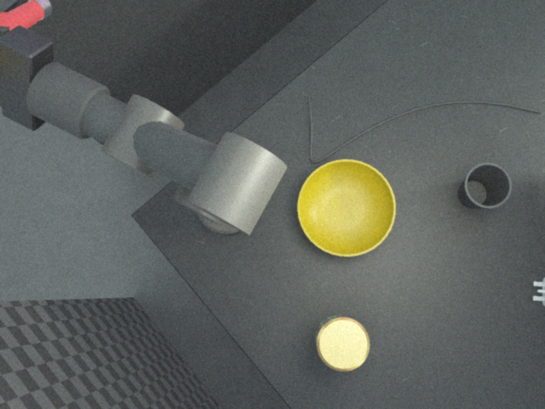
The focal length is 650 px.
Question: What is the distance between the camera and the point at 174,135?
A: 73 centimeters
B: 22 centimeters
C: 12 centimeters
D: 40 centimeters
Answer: A

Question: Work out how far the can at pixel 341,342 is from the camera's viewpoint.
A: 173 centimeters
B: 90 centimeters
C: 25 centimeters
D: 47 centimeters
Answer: B

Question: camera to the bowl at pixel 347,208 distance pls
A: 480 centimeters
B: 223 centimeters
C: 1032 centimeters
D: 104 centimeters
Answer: D

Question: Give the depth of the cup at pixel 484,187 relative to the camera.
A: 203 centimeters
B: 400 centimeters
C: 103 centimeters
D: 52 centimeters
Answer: C

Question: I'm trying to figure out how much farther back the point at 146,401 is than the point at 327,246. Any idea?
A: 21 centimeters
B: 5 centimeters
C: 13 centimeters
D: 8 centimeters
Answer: A

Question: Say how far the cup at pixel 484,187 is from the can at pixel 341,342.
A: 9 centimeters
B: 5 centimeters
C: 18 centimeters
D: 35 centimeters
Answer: D

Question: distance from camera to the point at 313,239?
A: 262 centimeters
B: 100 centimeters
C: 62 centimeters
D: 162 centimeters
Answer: B

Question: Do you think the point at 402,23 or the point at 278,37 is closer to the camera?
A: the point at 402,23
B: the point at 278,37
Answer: A

